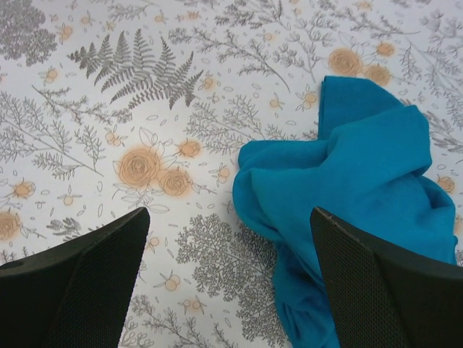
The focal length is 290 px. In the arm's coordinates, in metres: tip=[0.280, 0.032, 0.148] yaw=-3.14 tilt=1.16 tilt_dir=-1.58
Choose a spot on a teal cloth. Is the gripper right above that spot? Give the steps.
Teal cloth: pixel (365, 164)
Spot straight below the gripper: (225, 236)
Offset right in the image ≈ 0.094 m
Offset up in the image ≈ 0.040 m
Image right, in the arm's axes = (cos(yaw), sin(yaw)) = (cos(-3.14), sin(-3.14)) = (-1.000, -0.002)
Image up, in the arm's axes = (-sin(yaw), cos(yaw)) = (0.002, -1.000)
Move = offset right × image right + offset up × image up = 0.094 × (-1.000, -0.002) + 0.040 × (0.002, -1.000) = (-0.094, -0.040) m
Target = tip + move = (0.280, 0.032) + (-0.094, -0.040) = (0.186, -0.008) m
Distance to move = √((-0.094)² + (-0.040)²) = 0.102 m
Lined up (within 0.02 m)? 0.102 ≥ 0.02, so no
